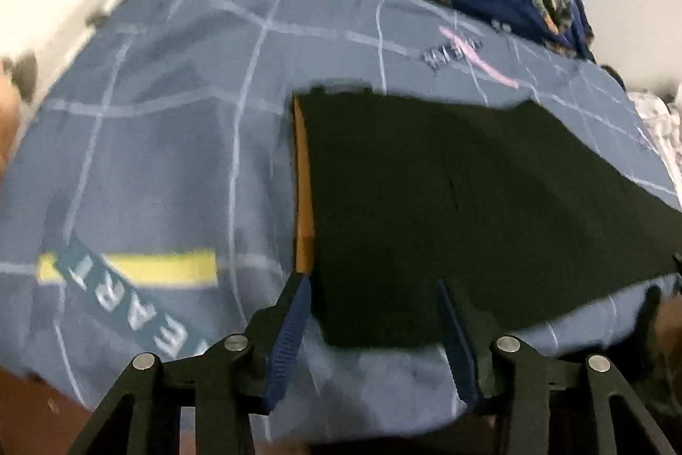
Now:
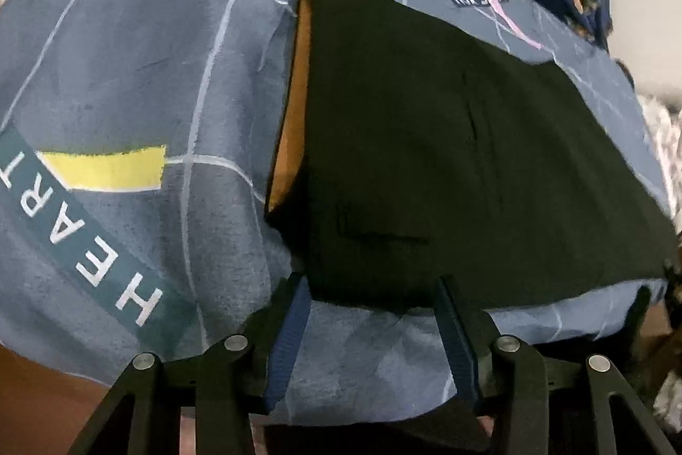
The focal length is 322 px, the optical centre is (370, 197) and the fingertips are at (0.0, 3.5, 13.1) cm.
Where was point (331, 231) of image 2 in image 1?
[343, 296]
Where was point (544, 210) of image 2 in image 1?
[527, 246]
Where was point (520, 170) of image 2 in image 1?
[500, 217]
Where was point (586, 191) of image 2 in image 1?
[571, 216]
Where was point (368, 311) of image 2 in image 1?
[380, 350]
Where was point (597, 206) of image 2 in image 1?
[586, 226]
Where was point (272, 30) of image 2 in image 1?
[275, 138]
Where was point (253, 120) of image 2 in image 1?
[274, 222]
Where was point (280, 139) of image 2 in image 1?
[297, 234]
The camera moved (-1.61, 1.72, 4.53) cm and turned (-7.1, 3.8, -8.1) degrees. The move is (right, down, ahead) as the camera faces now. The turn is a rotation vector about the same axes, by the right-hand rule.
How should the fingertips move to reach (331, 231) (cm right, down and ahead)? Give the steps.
Match in image 1: (343, 296)
Lens distortion: too large to triangulate
Depth ≈ 13.2 cm
Right of the camera = (x − centre x) × depth / focal length = (331 − 370) × 13.2 / 322 = -1.6 cm
Down from the camera = (y − centre y) × depth / focal length = (231 − 197) × 13.2 / 322 = 1.4 cm
From the fingertips = (right, down, depth) − fingertips = (-1.6, 1.4, 13.2) − (0.0, 3.5, 13.1) = (-1.6, -2.1, 0.1) cm
Between the fingers? no
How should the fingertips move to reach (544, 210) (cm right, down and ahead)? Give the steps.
Match in image 1: (527, 246)
Lens distortion: large, but it mostly cancels out here
Without the rotation = (527, 246) rotated by (7.1, -3.8, 8.1) degrees = (494, 224)
Parallax in x = 494 − 544 = -50 px
Pixels from centre = 494 − 370 = 124 px
Depth = (focal length × move right − pixels from centre × move ahead) / parallax = (322 × (-1.61) − 124 × 4.53) / (-50) = (-518.42 − 561.72) / (-50) = -1080.14 / (-50) = 21.6 cm
Right of the camera ≈ 13.0 cm
Down from the camera ≈ 1.0 cm
From the fingertips = (right, down, depth) − fingertips = (13.0, 1.0, 21.6) − (0.0, 3.5, 13.1) = (13.0, -2.5, 8.5) cm
Between the fingers? no
